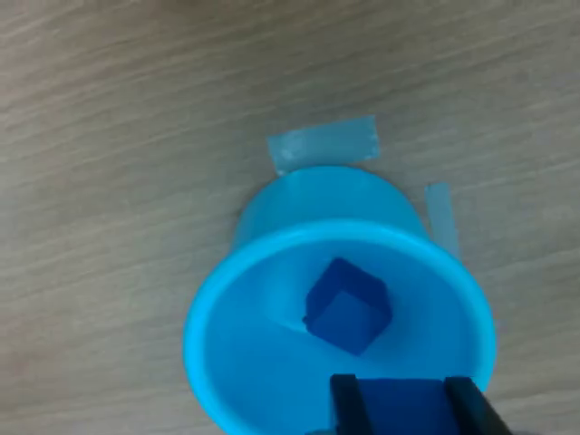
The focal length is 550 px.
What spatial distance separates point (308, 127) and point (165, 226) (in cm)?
7.7

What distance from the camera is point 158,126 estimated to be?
22.4cm

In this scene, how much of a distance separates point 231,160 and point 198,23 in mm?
55

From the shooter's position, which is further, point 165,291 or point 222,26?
point 165,291

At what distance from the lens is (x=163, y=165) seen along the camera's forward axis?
0.232 meters

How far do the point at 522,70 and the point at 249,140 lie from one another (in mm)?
108

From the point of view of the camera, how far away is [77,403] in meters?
0.290

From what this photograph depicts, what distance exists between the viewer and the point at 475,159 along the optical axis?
8.94 inches

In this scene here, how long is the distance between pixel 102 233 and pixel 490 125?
6.68 inches

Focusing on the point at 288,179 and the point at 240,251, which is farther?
the point at 288,179

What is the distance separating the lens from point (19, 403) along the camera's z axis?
291 mm

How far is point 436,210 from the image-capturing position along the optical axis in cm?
23.7

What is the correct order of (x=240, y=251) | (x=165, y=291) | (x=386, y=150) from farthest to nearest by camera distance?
1. (x=165, y=291)
2. (x=386, y=150)
3. (x=240, y=251)

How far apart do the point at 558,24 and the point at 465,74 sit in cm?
3.6

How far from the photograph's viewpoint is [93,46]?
21.1 cm

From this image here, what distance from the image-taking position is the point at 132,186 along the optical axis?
0.236 m

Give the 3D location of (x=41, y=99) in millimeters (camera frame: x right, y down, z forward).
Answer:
(-98, -47, 221)

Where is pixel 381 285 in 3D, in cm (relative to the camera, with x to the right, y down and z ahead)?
(4.0, 2.9, 24.1)

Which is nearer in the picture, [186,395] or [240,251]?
[240,251]

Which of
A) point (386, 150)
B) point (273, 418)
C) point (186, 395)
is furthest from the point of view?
point (186, 395)

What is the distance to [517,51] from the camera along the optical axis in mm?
208

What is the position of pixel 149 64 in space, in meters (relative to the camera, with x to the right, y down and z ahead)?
(-0.054, -0.059, 0.214)

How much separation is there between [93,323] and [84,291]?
18 millimetres
